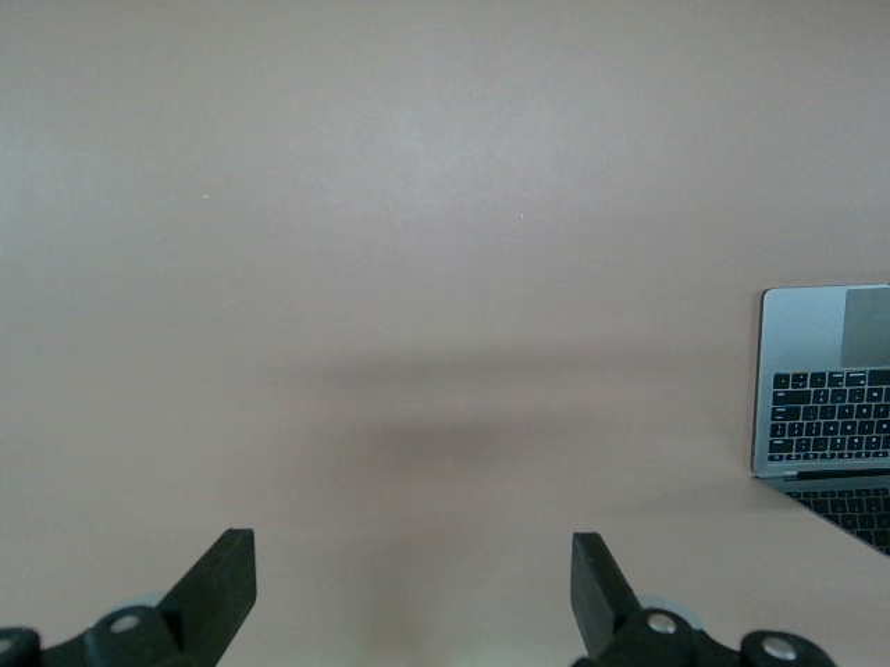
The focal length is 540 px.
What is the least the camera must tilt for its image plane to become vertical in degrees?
80
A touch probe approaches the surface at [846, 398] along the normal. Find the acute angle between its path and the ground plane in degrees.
90
